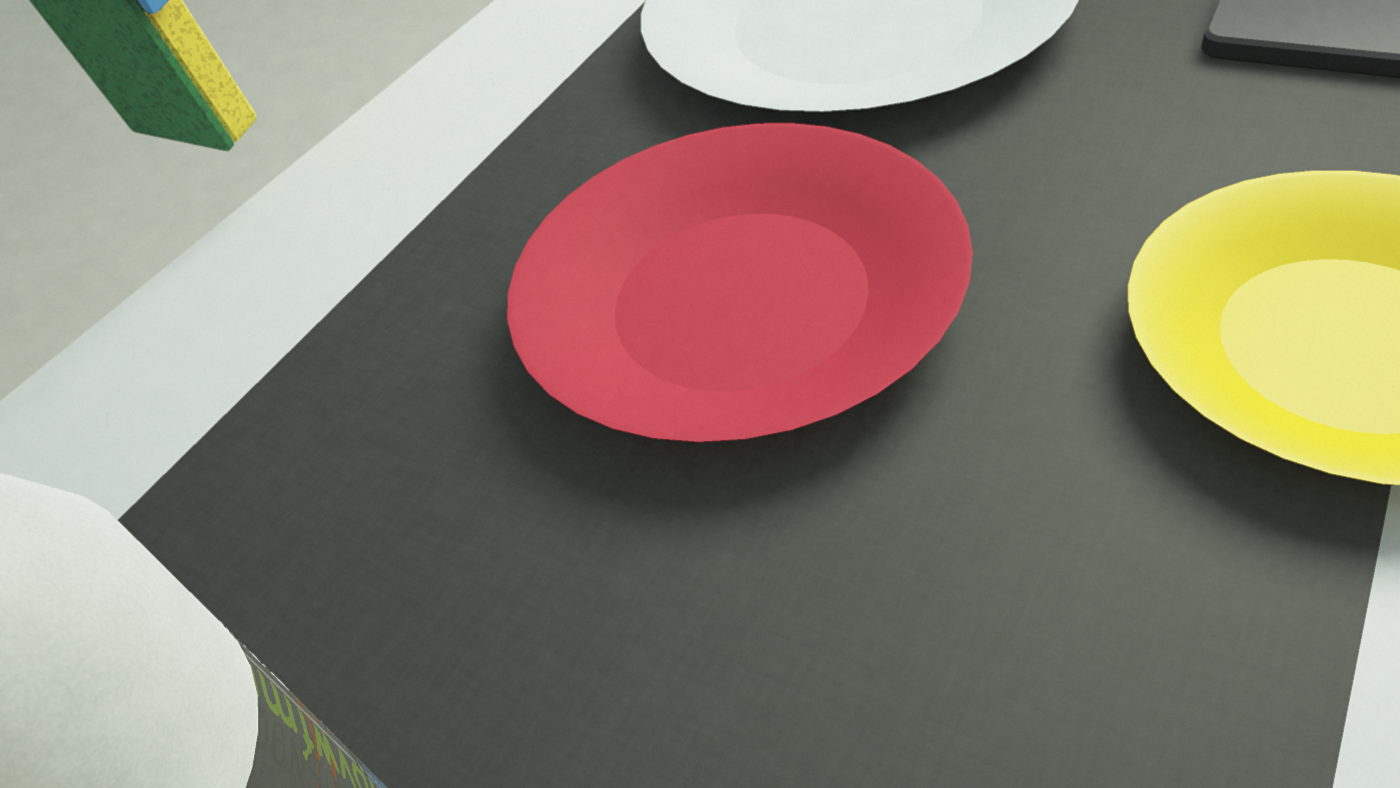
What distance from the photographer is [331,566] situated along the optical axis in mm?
391

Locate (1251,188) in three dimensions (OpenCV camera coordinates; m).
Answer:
(0.218, -0.081, 0.413)

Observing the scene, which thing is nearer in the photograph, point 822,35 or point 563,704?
point 563,704

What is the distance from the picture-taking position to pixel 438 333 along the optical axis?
1.537ft

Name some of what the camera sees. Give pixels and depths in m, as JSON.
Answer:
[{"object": "plate", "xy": [739, 282], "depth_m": 0.451}]

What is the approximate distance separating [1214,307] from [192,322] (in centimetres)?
45.3

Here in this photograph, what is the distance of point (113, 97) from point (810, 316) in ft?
1.26

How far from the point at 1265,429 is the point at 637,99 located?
35.9 centimetres

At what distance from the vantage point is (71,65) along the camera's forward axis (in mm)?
2913

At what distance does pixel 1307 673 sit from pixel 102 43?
1.839 ft

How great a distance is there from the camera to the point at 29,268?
2.27 metres

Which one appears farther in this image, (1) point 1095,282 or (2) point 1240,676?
(1) point 1095,282

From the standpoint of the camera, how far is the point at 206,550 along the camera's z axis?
0.41 m

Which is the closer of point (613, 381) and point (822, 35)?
point (613, 381)

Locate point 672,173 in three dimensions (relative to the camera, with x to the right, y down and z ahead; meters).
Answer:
(-0.013, -0.103, 0.490)

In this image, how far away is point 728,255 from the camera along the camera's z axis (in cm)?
46.4

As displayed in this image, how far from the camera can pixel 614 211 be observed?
1.577 ft

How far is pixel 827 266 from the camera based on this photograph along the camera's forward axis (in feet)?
1.47
